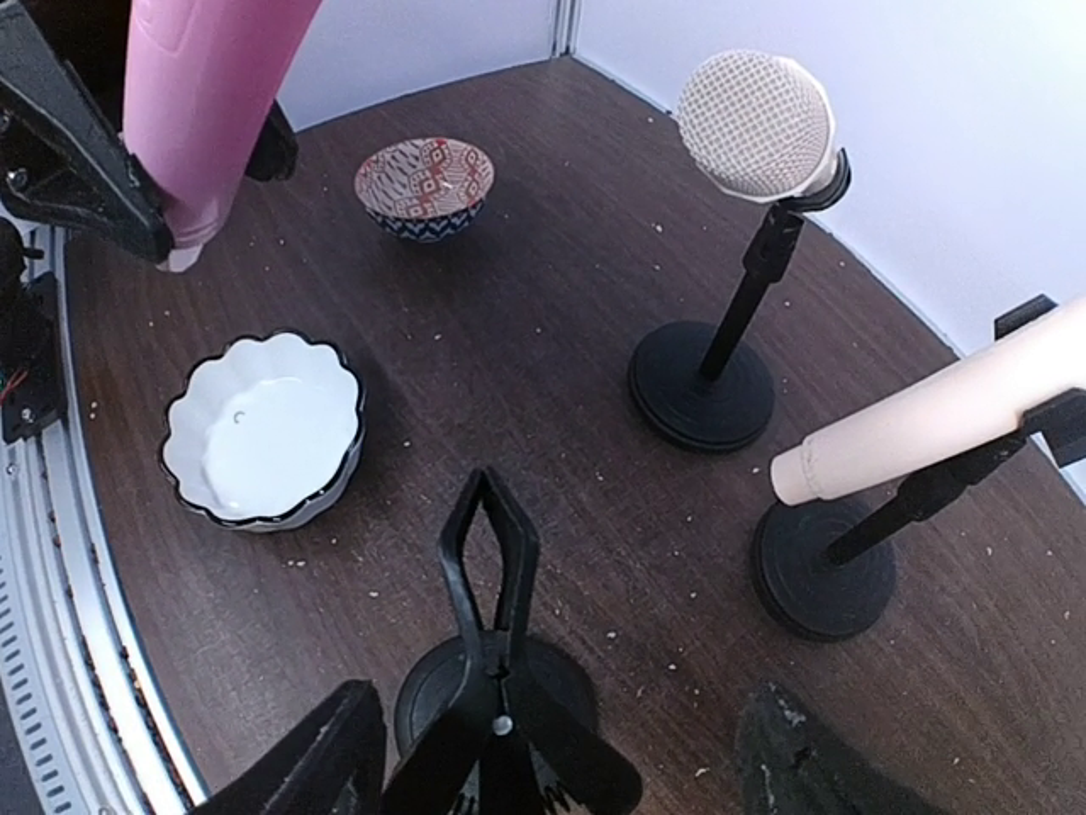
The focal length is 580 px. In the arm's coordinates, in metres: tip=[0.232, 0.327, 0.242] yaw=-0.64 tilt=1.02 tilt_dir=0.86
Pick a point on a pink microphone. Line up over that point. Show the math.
Pink microphone: at (209, 60)
Spot straight below the gripper: (561, 712)
Gap right in the image ≈ -0.063 m
Gap up in the image ≈ 0.078 m
Image right, in the arm's axes = (cos(yaw), sin(yaw)) = (cos(-0.64), sin(-0.64)) = (0.802, -0.597)
Image up, in the arm's axes = (-sin(yaw), cos(yaw)) = (0.597, 0.802)
Move = gap right × image right + gap up × image up = -0.063 × (0.802, -0.597) + 0.078 × (0.597, 0.802) = (-0.004, 0.100) m
Goal = tip + move = (0.232, 0.327) + (-0.004, 0.100) = (0.228, 0.427) m
Length of the move = √((-0.004)² + 0.100²) = 0.100 m
Lined up before moving (within 0.02 m)? 0.100 ≥ 0.02, so no
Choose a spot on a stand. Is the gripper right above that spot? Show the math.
Stand: at (699, 382)
Spot straight below the gripper: (561, 712)
Gap right in the image ≈ 0.125 m
Gap up in the image ≈ 0.234 m
Image right, in the arm's axes = (cos(yaw), sin(yaw)) = (cos(-0.64), sin(-0.64)) = (0.802, -0.597)
Image up, in the arm's axes = (-sin(yaw), cos(yaw)) = (0.597, 0.802)
Move = gap right × image right + gap up × image up = 0.125 × (0.802, -0.597) + 0.234 × (0.597, 0.802) = (0.240, 0.113) m
Goal = tip + move = (0.232, 0.327) + (0.240, 0.113) = (0.472, 0.440) m
Length of the move = √(0.240² + 0.113²) = 0.265 m
Lined up (within 0.02 m)? 0.265 ≥ 0.02, so no
